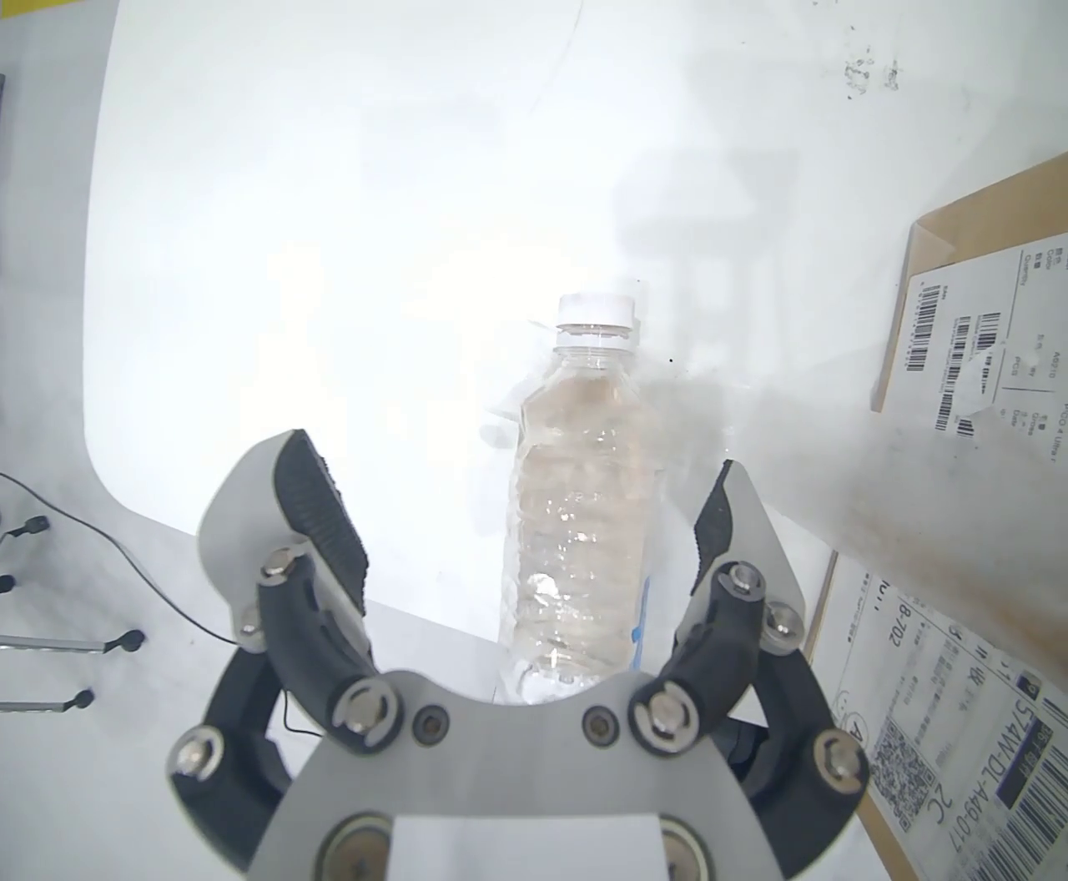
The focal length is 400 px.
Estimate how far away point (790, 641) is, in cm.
7.7
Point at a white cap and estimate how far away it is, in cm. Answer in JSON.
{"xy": [606, 310], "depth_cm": 14.9}
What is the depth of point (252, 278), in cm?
21.4
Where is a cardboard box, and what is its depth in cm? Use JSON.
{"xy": [899, 698], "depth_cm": 13.2}
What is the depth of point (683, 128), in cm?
16.5
